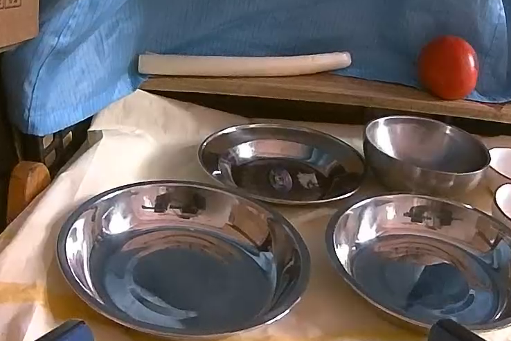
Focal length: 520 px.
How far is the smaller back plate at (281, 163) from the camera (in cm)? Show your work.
Real size ≈ 16.1 cm
Edge pixels: (198, 153), (362, 176)
Apparent size = √((362 − 198)² + (176 − 153)²) = 166 px
Distance = focal length × real size / apparent size = 520 × 16.1 / 166 = 50.4 cm
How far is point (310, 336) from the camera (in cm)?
31.9
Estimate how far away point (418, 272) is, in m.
0.383
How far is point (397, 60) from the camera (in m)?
0.599
